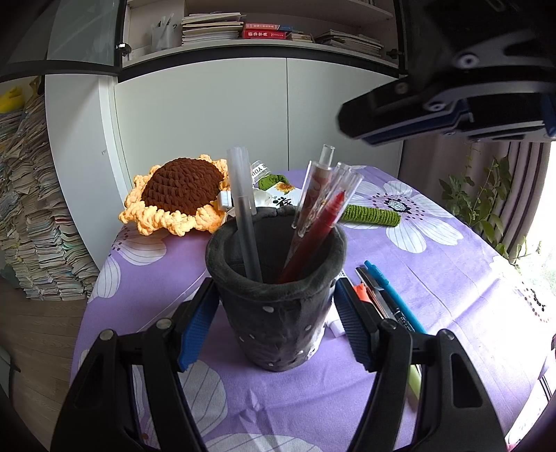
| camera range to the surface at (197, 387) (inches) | 4.4 |
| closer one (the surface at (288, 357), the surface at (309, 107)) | surface at (288, 357) |
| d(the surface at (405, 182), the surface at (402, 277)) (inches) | 32.6 |
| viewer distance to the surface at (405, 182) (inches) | 33.3 |
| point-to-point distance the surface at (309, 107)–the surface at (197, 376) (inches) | 27.4 |
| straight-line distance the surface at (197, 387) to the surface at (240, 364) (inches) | 1.5 |
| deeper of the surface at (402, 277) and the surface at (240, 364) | surface at (402, 277) |
